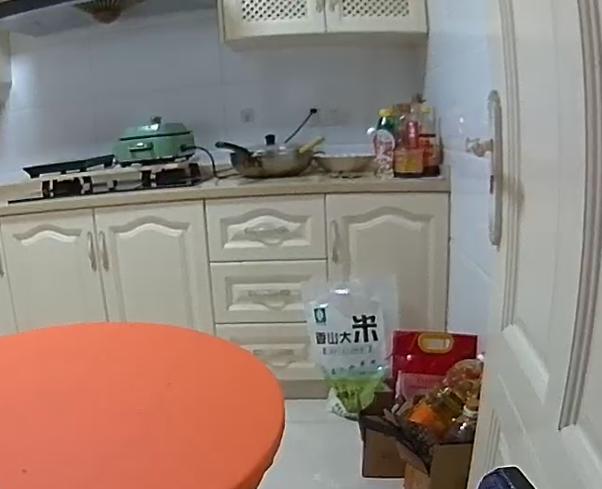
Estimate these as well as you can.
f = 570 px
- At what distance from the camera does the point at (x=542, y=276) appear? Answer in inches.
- Roughly 24.4 in.
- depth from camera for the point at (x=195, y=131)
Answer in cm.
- Roughly 225.8 cm.
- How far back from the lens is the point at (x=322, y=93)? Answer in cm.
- Roughly 219.9 cm.
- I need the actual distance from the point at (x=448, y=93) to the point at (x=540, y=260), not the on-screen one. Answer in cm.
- Roughly 113.5 cm.
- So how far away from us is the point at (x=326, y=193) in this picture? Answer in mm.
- Roughly 1772 mm.
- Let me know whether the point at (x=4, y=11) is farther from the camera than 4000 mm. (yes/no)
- No.
